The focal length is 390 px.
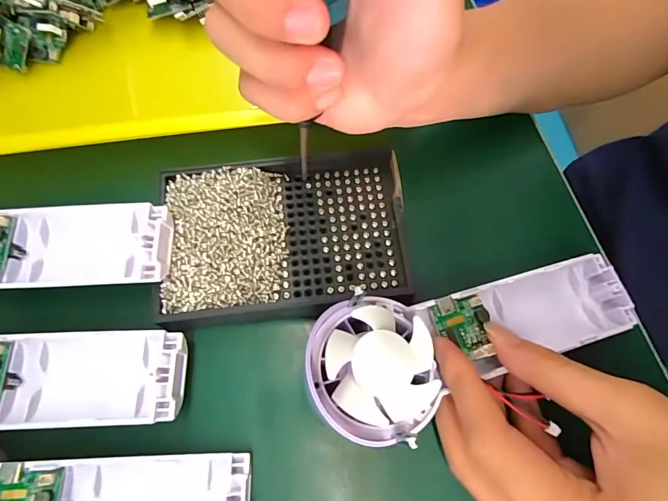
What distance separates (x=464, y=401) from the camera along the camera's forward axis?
6.29 inches

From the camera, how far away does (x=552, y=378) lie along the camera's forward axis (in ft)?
0.54

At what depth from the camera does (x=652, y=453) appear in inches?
5.31

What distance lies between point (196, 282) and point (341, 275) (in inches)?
3.01

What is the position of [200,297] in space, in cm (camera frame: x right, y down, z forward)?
(-6.9, 2.4, 20.1)

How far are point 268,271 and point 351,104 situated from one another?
3.78 inches

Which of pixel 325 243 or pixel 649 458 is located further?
pixel 325 243

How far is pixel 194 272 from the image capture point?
0.20 m

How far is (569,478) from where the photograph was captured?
13.5 cm

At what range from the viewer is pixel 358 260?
21.8 cm

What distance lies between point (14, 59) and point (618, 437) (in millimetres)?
403

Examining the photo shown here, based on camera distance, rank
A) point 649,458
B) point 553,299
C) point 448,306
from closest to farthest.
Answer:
point 649,458 → point 448,306 → point 553,299

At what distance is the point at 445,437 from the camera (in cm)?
17.7

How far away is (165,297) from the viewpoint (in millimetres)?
200

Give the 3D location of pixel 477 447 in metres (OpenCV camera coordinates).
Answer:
(0.055, 0.075, 0.148)

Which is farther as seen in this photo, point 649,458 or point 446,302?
point 446,302

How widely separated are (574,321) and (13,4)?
401 millimetres

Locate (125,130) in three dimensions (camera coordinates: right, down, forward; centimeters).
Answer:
(-12.5, -7.2, 23.4)

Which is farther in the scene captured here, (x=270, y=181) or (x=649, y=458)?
(x=270, y=181)

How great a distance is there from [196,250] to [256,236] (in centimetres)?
3.2

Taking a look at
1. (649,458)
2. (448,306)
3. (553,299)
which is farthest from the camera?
(553,299)

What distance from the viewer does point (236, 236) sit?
0.21 m

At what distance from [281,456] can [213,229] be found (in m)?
0.14
